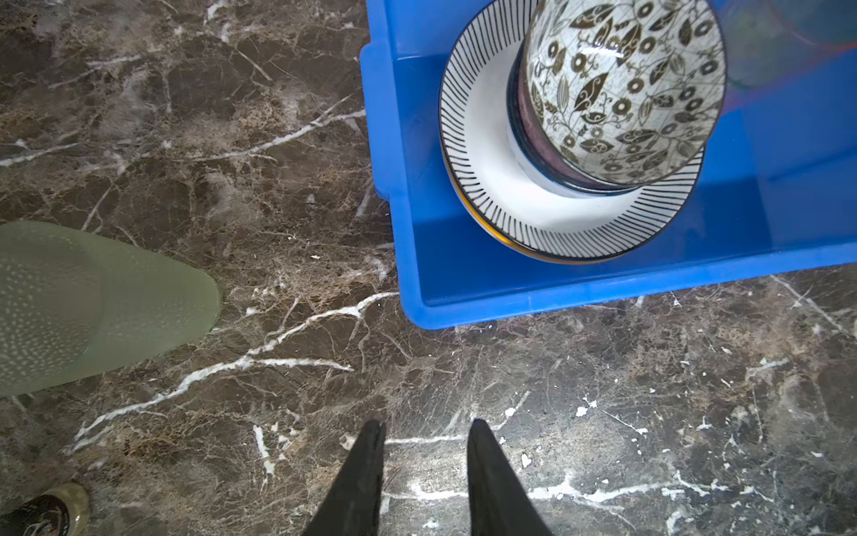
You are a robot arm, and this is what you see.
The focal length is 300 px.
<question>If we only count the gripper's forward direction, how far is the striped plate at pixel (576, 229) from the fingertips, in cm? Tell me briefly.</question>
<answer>Around 16.2 centimeters forward.</answer>
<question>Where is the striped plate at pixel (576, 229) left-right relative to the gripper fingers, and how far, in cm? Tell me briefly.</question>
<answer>Looks like 12.3 centimeters to the right.</answer>
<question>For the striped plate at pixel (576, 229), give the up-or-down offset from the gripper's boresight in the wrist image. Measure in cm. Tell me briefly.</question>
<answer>Offset is 0.7 centimeters up.</answer>
